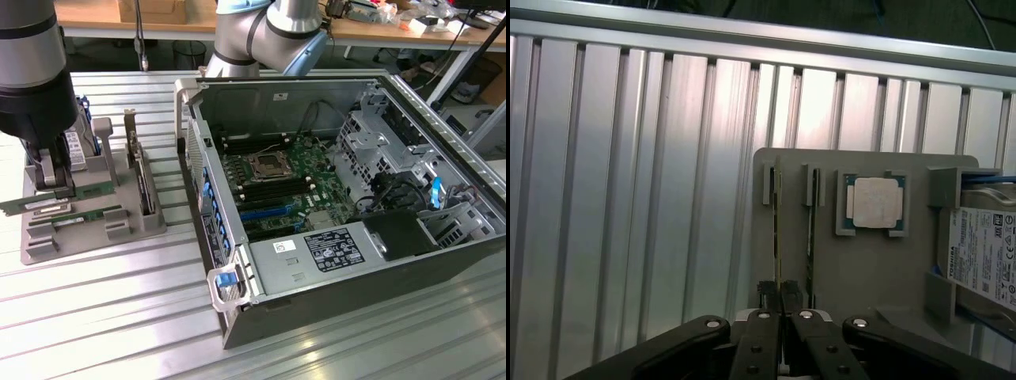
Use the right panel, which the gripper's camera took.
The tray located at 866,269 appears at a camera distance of 11.0 inches.
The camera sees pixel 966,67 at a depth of 11.5 inches.
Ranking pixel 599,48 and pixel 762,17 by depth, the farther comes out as pixel 762,17.
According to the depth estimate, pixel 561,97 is 11.1 inches from the camera.
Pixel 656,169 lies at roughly 11.2 inches from the camera.
